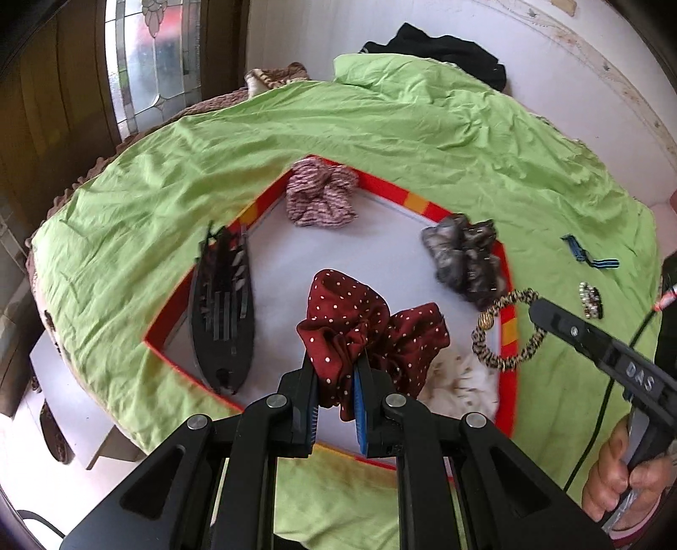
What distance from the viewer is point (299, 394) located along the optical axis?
8.4 cm

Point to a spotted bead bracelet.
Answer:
[504, 331]

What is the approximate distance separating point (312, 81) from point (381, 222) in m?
0.442

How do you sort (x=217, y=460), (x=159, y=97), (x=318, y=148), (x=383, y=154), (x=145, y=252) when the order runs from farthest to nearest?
(x=159, y=97) > (x=383, y=154) > (x=318, y=148) > (x=145, y=252) > (x=217, y=460)

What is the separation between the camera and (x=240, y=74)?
767mm

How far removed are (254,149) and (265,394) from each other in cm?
29.7

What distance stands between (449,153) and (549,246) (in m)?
0.268

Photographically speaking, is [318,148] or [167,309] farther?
[318,148]

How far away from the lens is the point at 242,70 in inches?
29.72

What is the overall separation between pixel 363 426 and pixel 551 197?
0.642 m

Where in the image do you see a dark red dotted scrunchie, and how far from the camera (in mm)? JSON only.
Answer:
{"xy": [359, 321], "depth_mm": 122}

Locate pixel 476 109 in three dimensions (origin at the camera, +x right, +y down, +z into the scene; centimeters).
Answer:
(31.5, -39.1, 42.7)

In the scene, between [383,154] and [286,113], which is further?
[286,113]

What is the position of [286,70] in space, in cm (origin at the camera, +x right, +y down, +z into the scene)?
(-14.3, -60.1, 54.3)

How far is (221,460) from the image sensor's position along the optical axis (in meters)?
0.062

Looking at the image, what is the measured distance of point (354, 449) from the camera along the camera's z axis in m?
0.145

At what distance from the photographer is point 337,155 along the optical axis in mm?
335

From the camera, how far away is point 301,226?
24.3 centimetres

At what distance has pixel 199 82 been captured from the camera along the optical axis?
647 mm
